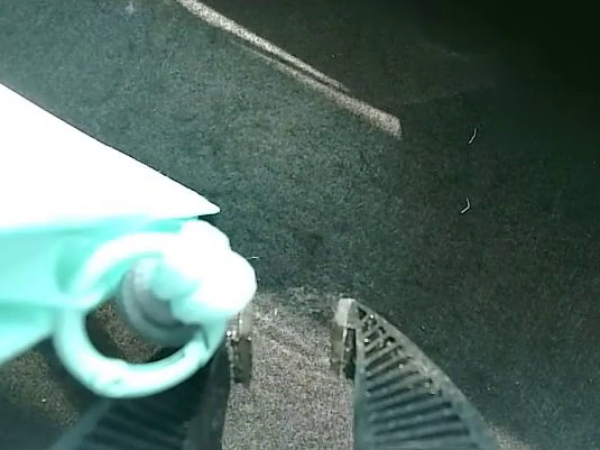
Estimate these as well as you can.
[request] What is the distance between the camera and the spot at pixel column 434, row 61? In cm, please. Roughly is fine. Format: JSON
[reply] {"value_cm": 28}
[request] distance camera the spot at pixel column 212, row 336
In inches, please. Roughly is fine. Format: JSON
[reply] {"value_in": 4}
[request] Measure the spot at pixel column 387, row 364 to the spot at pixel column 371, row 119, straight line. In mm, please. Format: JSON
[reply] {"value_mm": 180}
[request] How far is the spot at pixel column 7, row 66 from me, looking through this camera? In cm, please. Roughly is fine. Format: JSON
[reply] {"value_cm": 24}
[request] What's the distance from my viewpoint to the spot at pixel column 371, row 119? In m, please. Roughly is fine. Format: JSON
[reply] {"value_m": 0.26}
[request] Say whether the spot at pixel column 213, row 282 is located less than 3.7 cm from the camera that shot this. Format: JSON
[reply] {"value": false}
